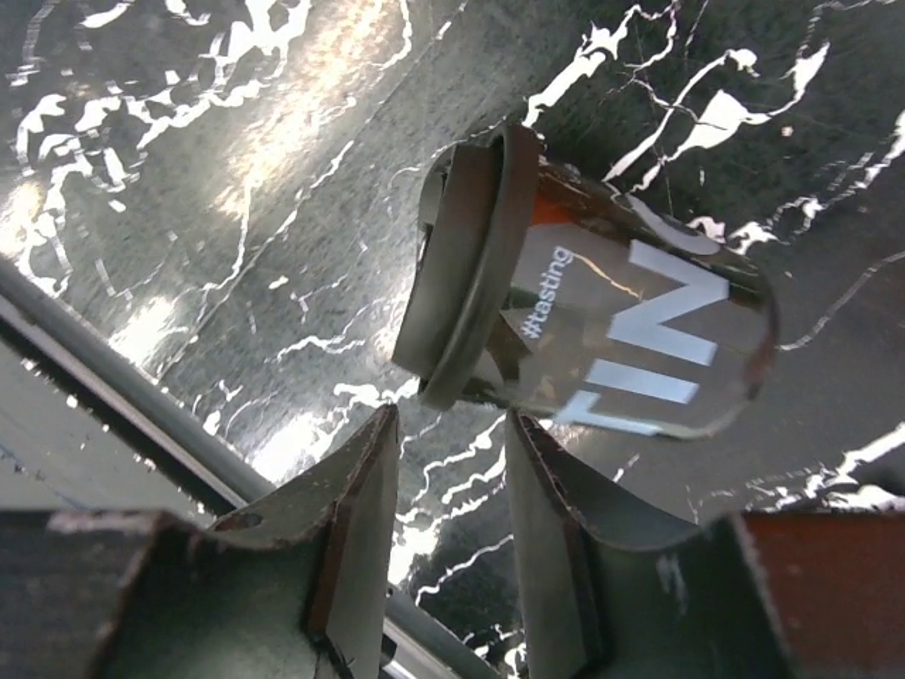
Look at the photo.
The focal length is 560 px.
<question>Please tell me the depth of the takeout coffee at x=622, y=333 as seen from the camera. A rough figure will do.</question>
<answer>147 millimeters.</answer>
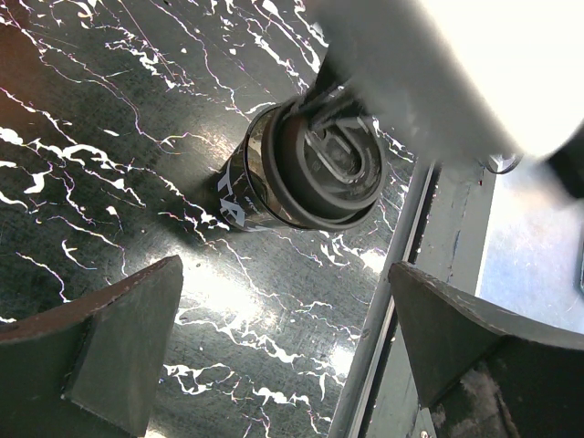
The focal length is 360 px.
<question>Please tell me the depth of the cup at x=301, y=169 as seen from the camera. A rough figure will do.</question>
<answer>193 millimeters.</answer>
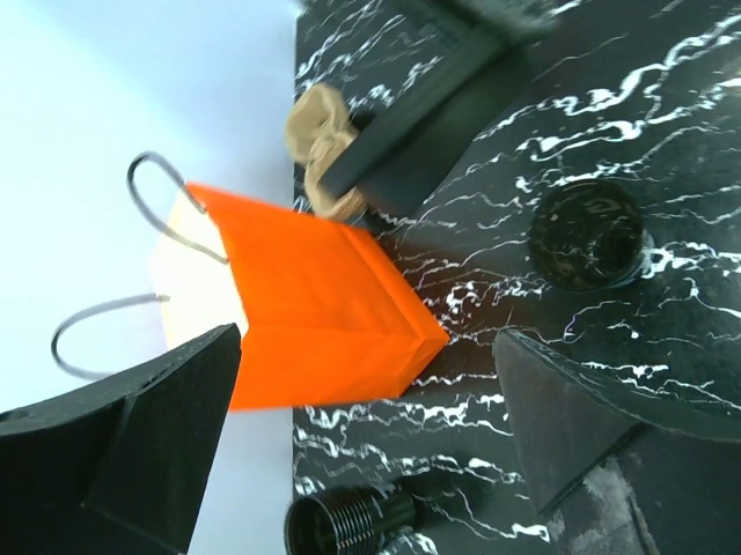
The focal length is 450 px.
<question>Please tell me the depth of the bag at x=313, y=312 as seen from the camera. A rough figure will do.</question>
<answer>398 millimeters.</answer>
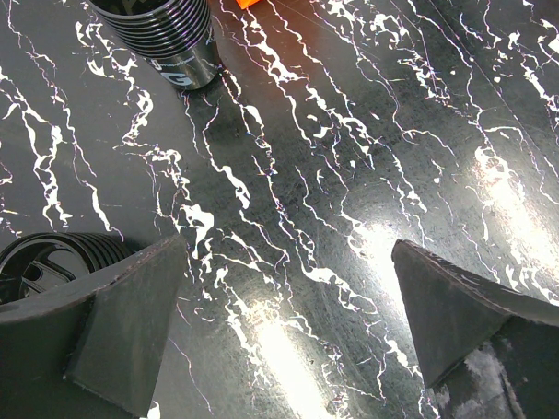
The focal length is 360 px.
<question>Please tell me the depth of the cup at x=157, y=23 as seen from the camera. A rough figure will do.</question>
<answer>274 millimeters.</answer>
